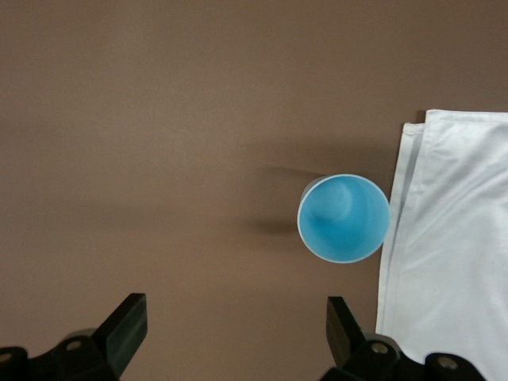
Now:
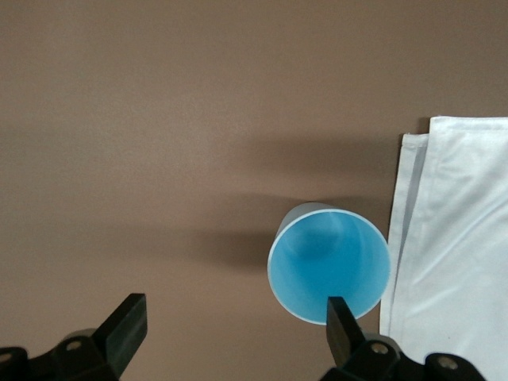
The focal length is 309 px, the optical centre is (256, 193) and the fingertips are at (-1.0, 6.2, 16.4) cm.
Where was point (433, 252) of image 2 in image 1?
[425, 220]
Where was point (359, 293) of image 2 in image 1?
[365, 243]
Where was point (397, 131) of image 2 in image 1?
[399, 120]
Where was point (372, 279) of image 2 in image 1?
[375, 232]
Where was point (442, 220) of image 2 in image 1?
[433, 193]
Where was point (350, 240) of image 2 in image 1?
[358, 205]
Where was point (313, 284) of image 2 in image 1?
[329, 240]
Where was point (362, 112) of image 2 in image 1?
[371, 104]
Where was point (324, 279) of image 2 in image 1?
[337, 236]
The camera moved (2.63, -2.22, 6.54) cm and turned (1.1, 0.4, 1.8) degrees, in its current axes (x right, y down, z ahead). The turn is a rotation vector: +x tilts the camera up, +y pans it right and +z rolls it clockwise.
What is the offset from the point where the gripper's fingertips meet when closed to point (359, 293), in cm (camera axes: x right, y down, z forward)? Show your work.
Same point in image 1: (365, 243)
Lens distortion: small
Without the rotation = (365, 243) rotated by (-1.1, -0.4, -1.8) degrees = (365, 246)
Shift in y = 246 - 293 = -47 px
Pixels from centre = 246 - 193 = 53 px
Depth = (focal length * move down - pixels from centre * move ahead) / shift = (309 * (-2.22) - 53 * 6.54) / (-47) = (-685.98 - 346.62) / (-47) = -1032.6 / (-47) = 22.0 cm
Right of the camera = (x - centre x) * depth / focal length = (359 - 256) * 22.0 / 309 = 7.3 cm
Down from the camera = (y - centre y) * depth / focal length = (293 - 193) * 22.0 / 309 = 7.1 cm
Offset = (right, down, depth) - fingertips = (7.3, 7.1, 22.0) - (-1.0, 6.2, 16.4) = (8.3, 0.9, 5.6) cm
Would the fingertips close on that exact spot? no
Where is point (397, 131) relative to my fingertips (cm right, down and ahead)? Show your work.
Same point in image 1: (399, 120)
Lens distortion: small
Without the rotation = (399, 120) rotated by (-1.1, -0.4, -1.8) degrees = (394, 122)
Shift in y = 122 - 131 = -9 px, too small to triangulate
Depth ≈ 25.8 cm
Right of the camera ≈ 11.9 cm
Down from the camera ≈ -5.3 cm
Offset = (right, down, depth) - fingertips = (11.9, -5.3, 25.8) - (-1.0, 6.2, 16.4) = (12.9, -11.5, 9.4) cm
Would the fingertips close on that exact spot? no
